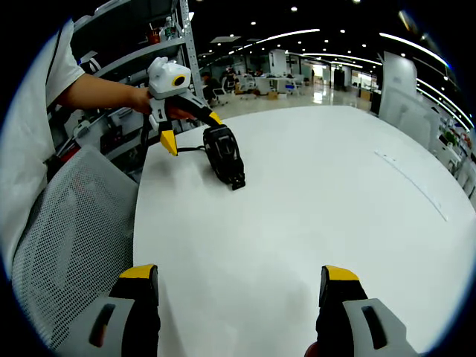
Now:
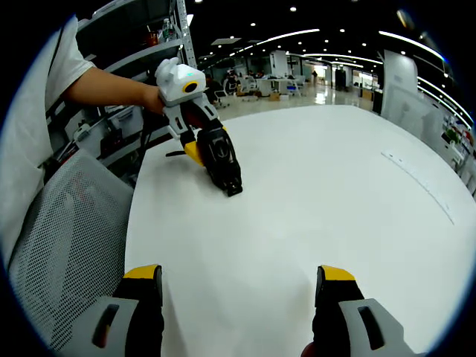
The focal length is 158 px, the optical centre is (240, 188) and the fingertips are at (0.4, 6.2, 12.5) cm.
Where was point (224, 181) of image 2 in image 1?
[229, 176]
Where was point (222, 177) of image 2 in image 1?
[226, 172]
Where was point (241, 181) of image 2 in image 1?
[244, 177]
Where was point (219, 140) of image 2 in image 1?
[224, 139]
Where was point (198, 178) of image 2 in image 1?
[204, 173]
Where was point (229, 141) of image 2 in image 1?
[234, 139]
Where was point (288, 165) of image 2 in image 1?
[288, 162]
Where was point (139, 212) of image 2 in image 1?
[145, 206]
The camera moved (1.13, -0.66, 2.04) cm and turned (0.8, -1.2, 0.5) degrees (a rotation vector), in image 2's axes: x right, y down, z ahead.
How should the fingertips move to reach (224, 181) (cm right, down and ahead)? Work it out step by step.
Match in image 1: (229, 176)
Lens distortion: small
Without the rotation = (229, 176) rotated by (-0.8, 1.2, -0.5) degrees = (232, 178)
Shift in x = 232 - 224 = 8 px, too small to triangulate
Depth ≈ 24.5 cm
Right of the camera = (x - centre x) · depth / focal length = (224 - 240) · 24.5 / 158 = -2.5 cm
Down from the camera = (y - centre y) · depth / focal length = (181 - 188) · 24.5 / 158 = -1.1 cm
Offset = (right, down, depth) - fingertips = (-2.5, -1.1, 24.5) - (0.4, 6.2, 12.5) = (-2.9, -7.3, 12.0) cm
Would closing now pinch that exact spot? no
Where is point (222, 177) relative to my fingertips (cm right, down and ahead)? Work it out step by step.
Match in image 1: (226, 172)
Lens distortion: small
Without the rotation = (226, 172) rotated by (-0.8, 1.2, -0.5) degrees = (229, 174)
Shift in x = 229 - 222 = 7 px, too small to triangulate
Depth ≈ 24.3 cm
Right of the camera = (x - centre x) · depth / focal length = (222 - 240) · 24.3 / 158 = -2.8 cm
Down from the camera = (y - centre y) · depth / focal length = (177 - 188) · 24.3 / 158 = -1.7 cm
Offset = (right, down, depth) - fingertips = (-2.8, -1.7, 24.3) - (0.4, 6.2, 12.5) = (-3.2, -7.9, 11.8) cm
Would closing now pinch that exact spot? no
